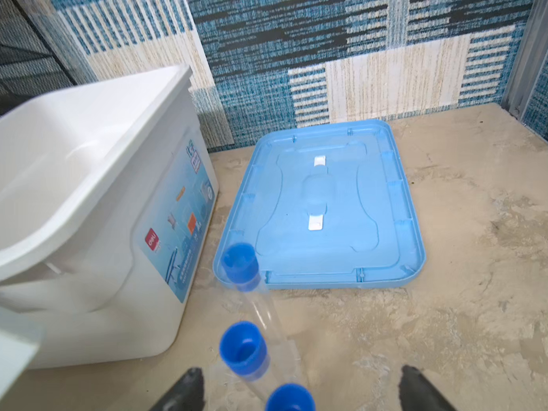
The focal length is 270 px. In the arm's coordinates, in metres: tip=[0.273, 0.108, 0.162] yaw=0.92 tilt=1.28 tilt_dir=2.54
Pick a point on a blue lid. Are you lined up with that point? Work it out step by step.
Blue lid: pixel (289, 409)
Going straight down, the gripper lands at: (299, 386)
Error right in the image ≈ -0.003 m
Error up in the image ≈ -0.008 m
Image right, in the arm's axes = (cos(yaw), sin(yaw)) = (cos(0.92), sin(0.92)) = (0.606, 0.796)
Image up, in the arm's axes = (-sin(yaw), cos(yaw)) = (-0.796, 0.606)
Move = error right × image right + error up × image up = -0.003 × (0.606, 0.796) + (-0.008) × (-0.796, 0.606) = (0.005, -0.007) m
Target = tip + move = (0.273, 0.108) + (0.005, -0.007) = (0.278, 0.101) m
Distance to move = √(0.005² + (-0.007)²) = 0.009 m
Lined up (within 0.02 m)? 0.009 < 0.02, so yes
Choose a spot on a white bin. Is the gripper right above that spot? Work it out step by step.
White bin: pixel (73, 198)
Going straight down, the gripper lands at: (299, 386)
Error right in the image ≈ -0.138 m
Error up in the image ≈ 0.101 m
Image right, in the arm's axes = (cos(yaw), sin(yaw)) = (cos(0.92), sin(0.92)) = (0.606, 0.796)
Image up, in the arm's axes = (-sin(yaw), cos(yaw)) = (-0.796, 0.606)
Move = error right × image right + error up × image up = -0.138 × (0.606, 0.796) + 0.101 × (-0.796, 0.606) = (-0.164, -0.049) m
Target = tip + move = (0.273, 0.108) + (-0.164, -0.049) = (0.109, 0.059) m
Distance to move = √((-0.164)² + (-0.049)²) = 0.171 m
Lined up (within 0.02 m)? 0.171 ≥ 0.02, so no
